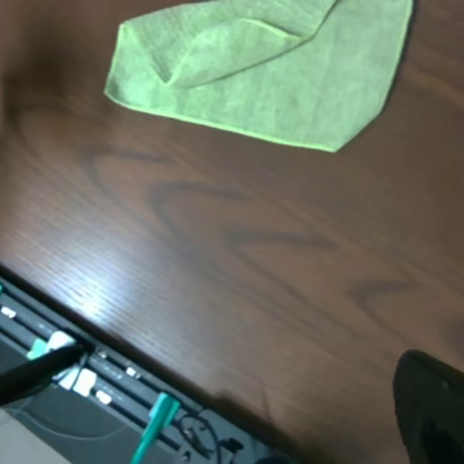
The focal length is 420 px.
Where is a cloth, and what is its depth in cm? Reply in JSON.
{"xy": [270, 70], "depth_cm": 45.2}
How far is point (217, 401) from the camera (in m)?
0.443
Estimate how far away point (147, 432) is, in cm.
41.4
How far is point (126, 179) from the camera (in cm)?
47.5
